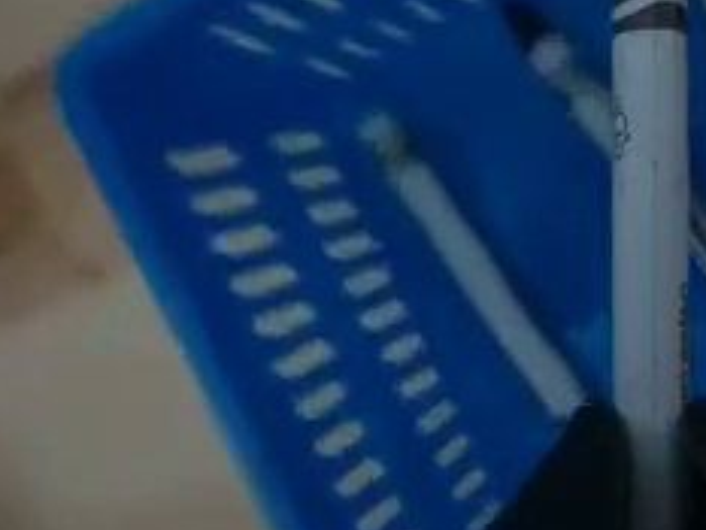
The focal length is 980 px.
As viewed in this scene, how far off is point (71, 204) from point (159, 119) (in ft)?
0.247

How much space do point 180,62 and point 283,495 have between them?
6.6 centimetres

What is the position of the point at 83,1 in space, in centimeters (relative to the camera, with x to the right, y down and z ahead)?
(-5.2, -5.3, 21.4)

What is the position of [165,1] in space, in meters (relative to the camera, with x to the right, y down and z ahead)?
(-0.024, -0.036, 0.142)

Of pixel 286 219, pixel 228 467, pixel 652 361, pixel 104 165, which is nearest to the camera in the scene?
pixel 652 361

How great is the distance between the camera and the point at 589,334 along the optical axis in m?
0.180

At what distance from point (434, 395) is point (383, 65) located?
0.203 ft

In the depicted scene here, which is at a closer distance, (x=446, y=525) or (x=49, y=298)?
(x=446, y=525)

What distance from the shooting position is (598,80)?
17.2cm

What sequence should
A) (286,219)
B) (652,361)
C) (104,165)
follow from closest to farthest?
1. (652,361)
2. (104,165)
3. (286,219)

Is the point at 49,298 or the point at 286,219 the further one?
the point at 49,298

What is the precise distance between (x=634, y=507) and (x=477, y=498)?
0.096m

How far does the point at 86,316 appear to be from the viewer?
0.752ft

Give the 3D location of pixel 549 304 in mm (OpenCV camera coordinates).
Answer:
(37, 7, 182)

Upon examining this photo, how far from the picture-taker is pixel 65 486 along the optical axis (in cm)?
24.1

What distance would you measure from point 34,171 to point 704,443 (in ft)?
0.573

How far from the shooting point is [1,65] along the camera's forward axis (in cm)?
22.4

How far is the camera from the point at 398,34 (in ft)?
0.561

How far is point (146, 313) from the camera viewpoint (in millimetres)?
223

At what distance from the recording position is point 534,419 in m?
0.188

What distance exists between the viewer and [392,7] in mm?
160

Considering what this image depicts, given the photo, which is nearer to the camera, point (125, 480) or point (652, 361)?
point (652, 361)

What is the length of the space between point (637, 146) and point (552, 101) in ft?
0.253
